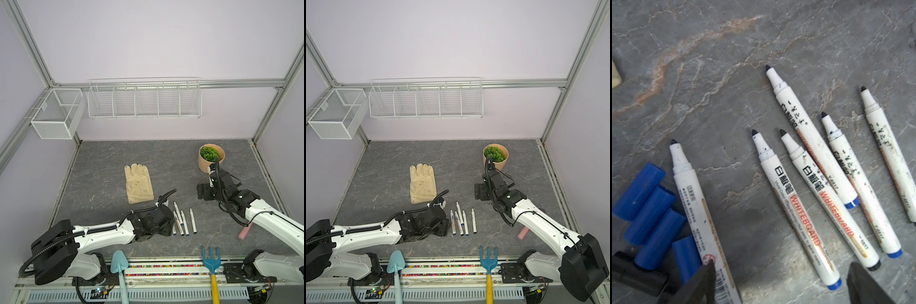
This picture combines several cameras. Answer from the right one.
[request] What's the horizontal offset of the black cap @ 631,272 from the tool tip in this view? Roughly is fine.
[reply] 89mm to the left
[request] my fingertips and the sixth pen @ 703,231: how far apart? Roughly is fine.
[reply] About 60mm
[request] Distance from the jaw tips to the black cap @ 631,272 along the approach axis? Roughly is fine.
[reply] About 19mm
